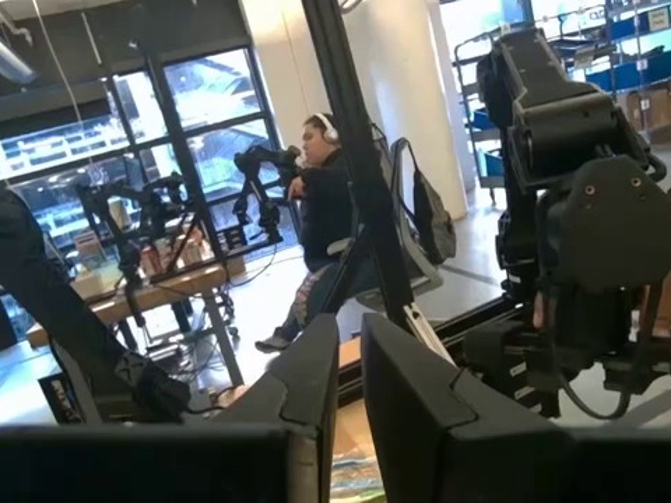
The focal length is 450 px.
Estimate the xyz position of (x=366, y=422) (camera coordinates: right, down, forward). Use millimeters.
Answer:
(41, 224, 593)

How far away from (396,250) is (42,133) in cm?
433.8

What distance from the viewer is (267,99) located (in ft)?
14.454

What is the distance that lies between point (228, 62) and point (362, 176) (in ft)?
13.854

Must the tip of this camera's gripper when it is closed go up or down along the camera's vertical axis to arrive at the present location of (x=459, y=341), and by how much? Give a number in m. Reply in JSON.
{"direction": "down", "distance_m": 0.118}

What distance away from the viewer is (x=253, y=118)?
442.3cm

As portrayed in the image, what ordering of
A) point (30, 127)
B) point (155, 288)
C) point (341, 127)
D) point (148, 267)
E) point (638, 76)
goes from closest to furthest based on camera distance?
point (341, 127), point (155, 288), point (148, 267), point (30, 127), point (638, 76)

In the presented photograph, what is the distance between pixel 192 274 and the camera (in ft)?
5.907

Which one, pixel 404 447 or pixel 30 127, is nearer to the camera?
pixel 404 447

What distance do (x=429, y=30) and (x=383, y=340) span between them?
4.703m

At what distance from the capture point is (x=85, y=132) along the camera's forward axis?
3.965 metres

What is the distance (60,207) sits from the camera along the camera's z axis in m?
3.995

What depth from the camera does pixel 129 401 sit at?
52.7 cm

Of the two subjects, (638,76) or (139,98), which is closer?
(139,98)

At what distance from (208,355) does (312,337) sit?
2799 millimetres

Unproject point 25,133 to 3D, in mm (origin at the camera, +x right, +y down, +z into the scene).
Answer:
(-2741, -1046, 3854)

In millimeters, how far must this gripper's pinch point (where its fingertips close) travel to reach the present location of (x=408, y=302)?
561

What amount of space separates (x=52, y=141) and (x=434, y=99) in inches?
138.53

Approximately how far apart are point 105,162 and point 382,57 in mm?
2762

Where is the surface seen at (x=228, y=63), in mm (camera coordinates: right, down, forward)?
(-1033, -1810, 4319)

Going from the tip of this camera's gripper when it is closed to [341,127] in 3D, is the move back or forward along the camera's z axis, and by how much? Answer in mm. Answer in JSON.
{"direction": "forward", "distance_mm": 493}

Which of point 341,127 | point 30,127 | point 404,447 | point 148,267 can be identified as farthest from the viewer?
point 30,127

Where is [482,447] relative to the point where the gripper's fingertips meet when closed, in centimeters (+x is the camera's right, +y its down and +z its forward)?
(1.1, 0.1, -6.0)

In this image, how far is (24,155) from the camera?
12.668ft

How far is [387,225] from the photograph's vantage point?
63.4 cm

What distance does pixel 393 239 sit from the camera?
0.640m

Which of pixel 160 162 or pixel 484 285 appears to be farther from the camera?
pixel 160 162
